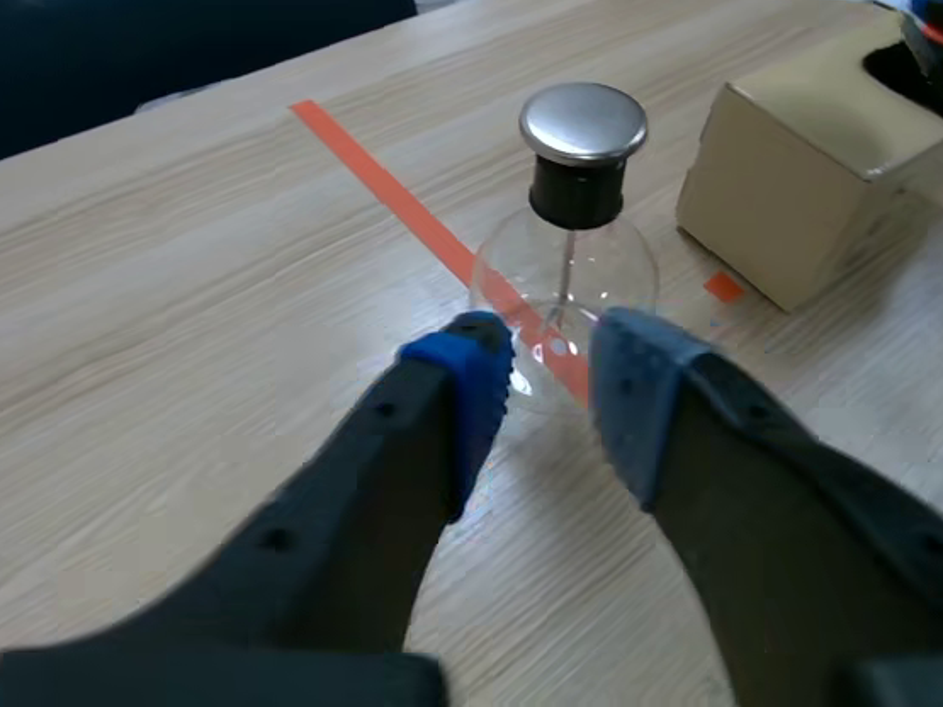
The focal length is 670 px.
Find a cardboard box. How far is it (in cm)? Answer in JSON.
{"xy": [811, 153], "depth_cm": 33.9}
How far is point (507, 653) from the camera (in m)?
0.28
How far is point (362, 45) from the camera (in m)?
0.57
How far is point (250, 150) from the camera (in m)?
0.48
